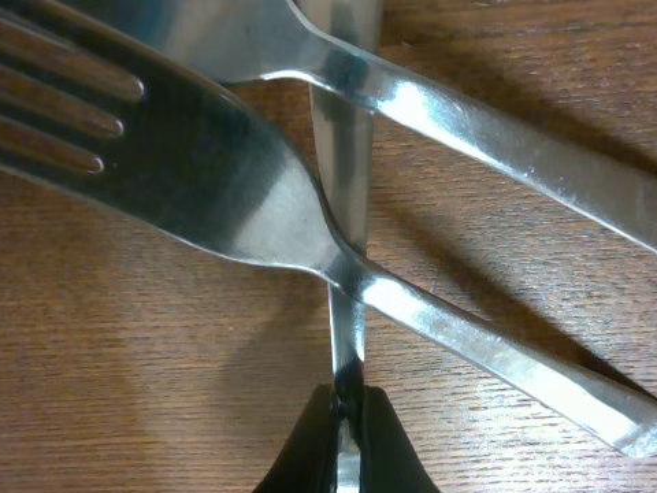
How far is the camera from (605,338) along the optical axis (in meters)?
0.12

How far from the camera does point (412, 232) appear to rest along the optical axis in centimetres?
10.7

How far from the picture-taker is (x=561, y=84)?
0.09m

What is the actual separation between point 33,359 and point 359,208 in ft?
0.33

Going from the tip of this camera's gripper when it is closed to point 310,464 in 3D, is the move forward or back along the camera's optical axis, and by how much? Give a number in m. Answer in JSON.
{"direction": "back", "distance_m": 0.033}

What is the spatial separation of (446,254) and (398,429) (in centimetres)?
4.9

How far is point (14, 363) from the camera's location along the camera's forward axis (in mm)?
126

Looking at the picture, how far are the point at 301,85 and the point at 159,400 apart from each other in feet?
0.31

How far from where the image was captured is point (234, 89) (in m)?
0.10

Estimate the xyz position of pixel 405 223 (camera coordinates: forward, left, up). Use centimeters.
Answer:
(10.7, -1.9, 0.5)

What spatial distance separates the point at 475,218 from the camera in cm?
10.5

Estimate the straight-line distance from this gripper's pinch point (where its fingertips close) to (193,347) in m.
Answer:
0.05

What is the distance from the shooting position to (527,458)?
130 mm

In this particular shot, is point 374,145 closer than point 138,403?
Yes

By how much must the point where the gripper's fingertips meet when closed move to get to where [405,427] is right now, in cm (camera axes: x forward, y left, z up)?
(3.3, -1.9, -1.8)

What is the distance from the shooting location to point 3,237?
0.372 feet

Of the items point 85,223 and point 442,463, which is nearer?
point 85,223

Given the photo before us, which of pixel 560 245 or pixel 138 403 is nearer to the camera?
pixel 560 245

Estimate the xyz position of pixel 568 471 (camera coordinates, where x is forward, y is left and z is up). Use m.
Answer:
(0.131, -0.073, -0.068)

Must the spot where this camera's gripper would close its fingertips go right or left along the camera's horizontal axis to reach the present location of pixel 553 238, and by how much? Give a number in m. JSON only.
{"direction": "right", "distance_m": 0.051}

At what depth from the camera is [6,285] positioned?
118 millimetres

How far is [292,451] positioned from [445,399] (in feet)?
0.23

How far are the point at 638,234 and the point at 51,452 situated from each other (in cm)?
17.5

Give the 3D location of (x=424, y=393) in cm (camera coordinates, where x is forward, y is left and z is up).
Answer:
(12.3, -2.7, -4.1)

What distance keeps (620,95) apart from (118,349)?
139 millimetres
